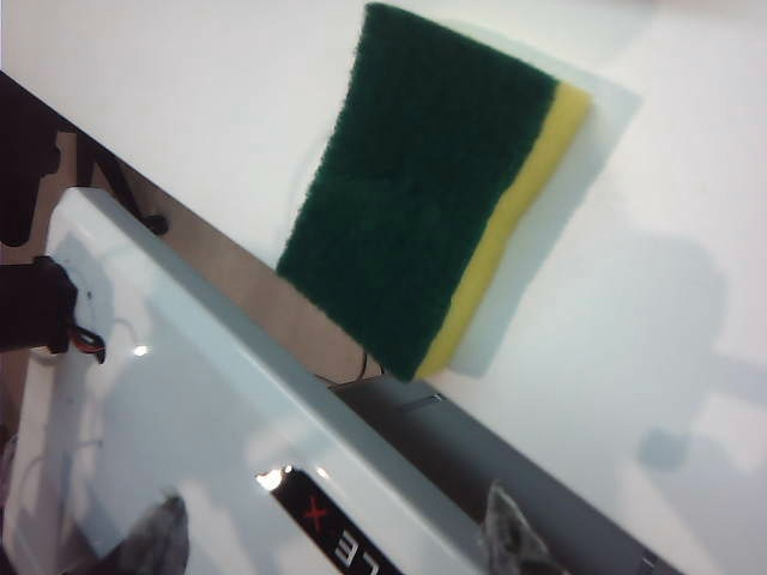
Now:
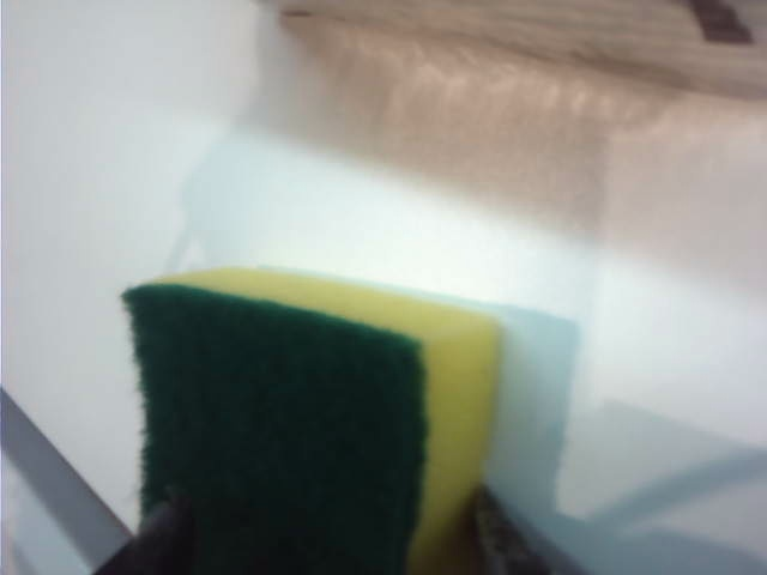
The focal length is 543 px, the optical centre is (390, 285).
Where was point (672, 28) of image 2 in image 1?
out of view
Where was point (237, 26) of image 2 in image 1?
out of view
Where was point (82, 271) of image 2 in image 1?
[270, 76]
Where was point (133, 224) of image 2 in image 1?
[320, 35]
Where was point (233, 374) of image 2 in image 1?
[419, 80]
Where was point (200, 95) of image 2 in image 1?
out of view
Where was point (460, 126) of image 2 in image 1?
out of view
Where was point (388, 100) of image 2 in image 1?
out of view
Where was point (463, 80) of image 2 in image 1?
out of view
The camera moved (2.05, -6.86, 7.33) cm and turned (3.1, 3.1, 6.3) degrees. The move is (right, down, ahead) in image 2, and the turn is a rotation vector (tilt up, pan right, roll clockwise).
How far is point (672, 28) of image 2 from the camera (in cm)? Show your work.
Match in image 1: out of view, so can't triangulate
Depth by eye ~ 5.8 cm
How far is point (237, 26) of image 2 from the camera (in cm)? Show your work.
Match in image 1: out of view, so can't triangulate
Depth by eye ~ 12.0 cm
